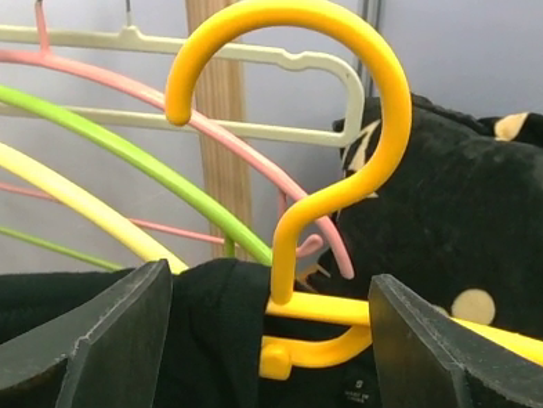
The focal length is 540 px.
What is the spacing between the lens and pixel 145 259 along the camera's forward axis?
239mm

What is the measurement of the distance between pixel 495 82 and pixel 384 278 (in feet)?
2.302

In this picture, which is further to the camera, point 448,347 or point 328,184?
point 328,184

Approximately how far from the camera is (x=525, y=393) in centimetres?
6.8

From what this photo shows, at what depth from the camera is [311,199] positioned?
0.143m

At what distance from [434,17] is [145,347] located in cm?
76.8

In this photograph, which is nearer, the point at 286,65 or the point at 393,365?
the point at 393,365

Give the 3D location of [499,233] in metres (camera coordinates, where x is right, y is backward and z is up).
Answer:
(0.241, -0.569, -0.031)

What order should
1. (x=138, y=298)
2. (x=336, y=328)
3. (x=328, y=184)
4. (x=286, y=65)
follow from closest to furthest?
(x=138, y=298) → (x=336, y=328) → (x=286, y=65) → (x=328, y=184)

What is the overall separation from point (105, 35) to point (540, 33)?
0.558 m

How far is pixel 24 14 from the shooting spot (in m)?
0.504

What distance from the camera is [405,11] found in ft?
2.642

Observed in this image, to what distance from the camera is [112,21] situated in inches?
22.42

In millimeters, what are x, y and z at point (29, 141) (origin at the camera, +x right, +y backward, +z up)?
(-249, -554, 64)

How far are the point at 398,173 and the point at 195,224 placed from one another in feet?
0.959

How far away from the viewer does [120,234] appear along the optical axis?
0.238 m

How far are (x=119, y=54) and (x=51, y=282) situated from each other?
1.533 feet

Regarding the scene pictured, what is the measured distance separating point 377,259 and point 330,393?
1.508ft

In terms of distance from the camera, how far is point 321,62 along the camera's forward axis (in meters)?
0.381

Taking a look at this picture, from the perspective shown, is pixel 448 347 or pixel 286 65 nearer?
pixel 448 347

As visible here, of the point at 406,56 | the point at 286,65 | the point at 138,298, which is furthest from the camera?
the point at 406,56

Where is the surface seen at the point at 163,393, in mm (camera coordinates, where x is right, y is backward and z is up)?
(-35, -174, -61)

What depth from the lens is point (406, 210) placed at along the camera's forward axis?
0.633 metres
